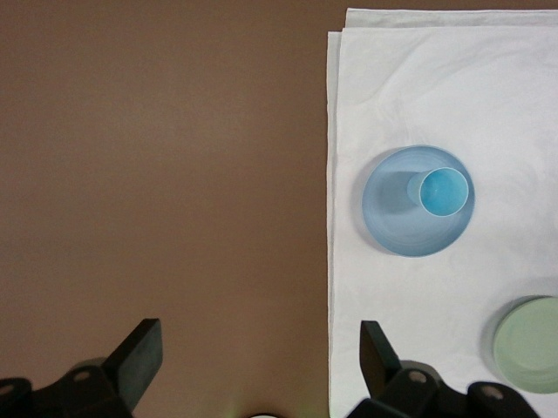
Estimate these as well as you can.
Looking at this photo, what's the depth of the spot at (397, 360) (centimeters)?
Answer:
The estimated depth of the spot at (397, 360) from the camera is 11.6 cm.
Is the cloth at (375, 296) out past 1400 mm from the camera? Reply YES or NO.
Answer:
NO
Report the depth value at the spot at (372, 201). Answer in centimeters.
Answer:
Along the camera's viewing axis, the spot at (372, 201) is 60.2 cm out.
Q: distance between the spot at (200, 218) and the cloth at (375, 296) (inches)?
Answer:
From the spot at (200, 218) to the cloth at (375, 296) it is 14.1 in.
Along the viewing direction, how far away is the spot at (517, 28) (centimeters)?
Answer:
The estimated depth of the spot at (517, 28) from the camera is 55.1 cm.
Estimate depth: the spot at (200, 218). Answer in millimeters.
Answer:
The spot at (200, 218) has a depth from the camera of 624 mm.
